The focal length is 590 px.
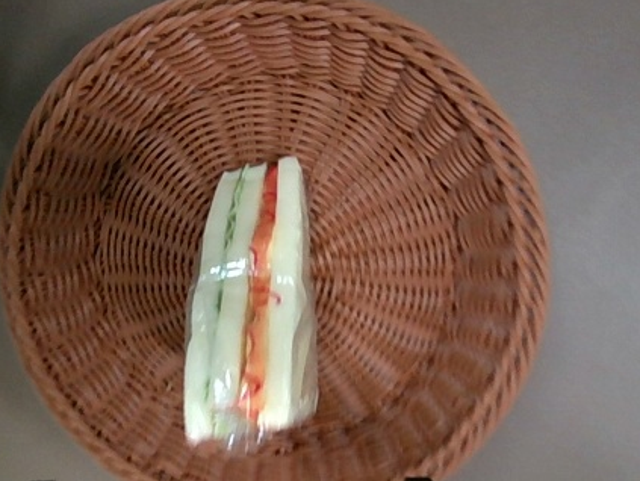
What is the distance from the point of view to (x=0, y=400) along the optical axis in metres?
0.389

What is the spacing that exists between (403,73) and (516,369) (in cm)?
16.1

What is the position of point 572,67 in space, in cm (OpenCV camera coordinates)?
(13.8, -9.4, 33.2)

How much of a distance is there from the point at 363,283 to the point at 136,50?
6.80 inches

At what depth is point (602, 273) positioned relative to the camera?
13.65 inches

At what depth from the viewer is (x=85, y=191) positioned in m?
0.339

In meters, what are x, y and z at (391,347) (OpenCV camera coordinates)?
(0.042, 0.064, 0.347)

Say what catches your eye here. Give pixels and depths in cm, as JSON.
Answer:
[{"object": "basket", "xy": [424, 227], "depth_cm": 33.7}]

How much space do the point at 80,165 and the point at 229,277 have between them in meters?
0.119

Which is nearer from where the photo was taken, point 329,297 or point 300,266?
point 300,266

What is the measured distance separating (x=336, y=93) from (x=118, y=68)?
115mm

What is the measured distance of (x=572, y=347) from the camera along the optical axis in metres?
0.354

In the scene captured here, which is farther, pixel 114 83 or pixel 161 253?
pixel 161 253

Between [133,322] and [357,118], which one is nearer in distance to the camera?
[357,118]

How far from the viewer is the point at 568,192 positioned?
13.45 inches

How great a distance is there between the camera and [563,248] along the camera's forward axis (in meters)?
0.346

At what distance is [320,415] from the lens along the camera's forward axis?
0.360 metres

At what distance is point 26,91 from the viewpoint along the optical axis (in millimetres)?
357
